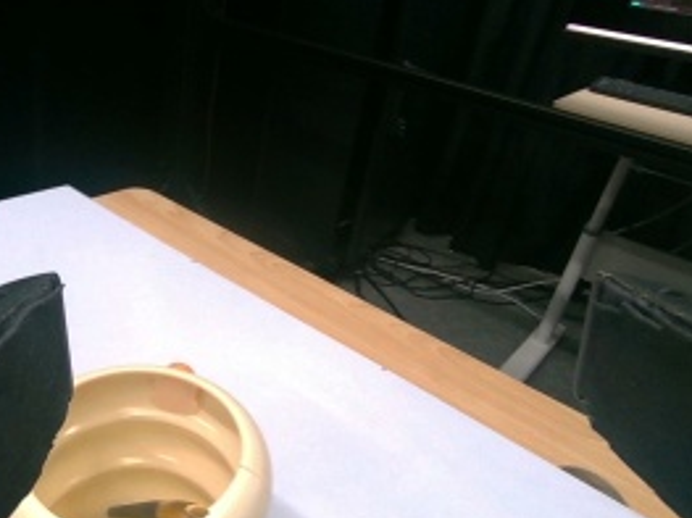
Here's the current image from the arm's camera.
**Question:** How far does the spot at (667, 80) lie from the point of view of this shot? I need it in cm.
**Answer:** Approx. 151.3cm

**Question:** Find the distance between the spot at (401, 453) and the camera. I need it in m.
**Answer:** Approx. 0.364m

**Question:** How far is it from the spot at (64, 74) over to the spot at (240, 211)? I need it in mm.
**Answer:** Approx. 728mm

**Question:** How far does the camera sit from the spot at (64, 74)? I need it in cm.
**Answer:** Approx. 106.2cm

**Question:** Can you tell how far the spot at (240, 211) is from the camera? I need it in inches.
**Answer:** Approx. 67.6in

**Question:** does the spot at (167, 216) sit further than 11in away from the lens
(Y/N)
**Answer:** Y

